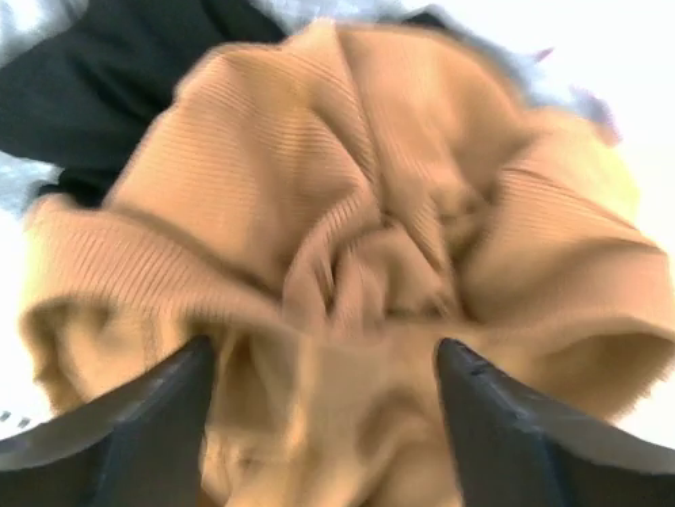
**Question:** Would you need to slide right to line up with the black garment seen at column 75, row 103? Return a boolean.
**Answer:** False

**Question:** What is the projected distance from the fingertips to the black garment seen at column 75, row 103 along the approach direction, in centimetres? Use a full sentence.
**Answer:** Only counting the approach direction, the black garment seen at column 75, row 103 is forward of the fingertip plane by 9.7 centimetres.

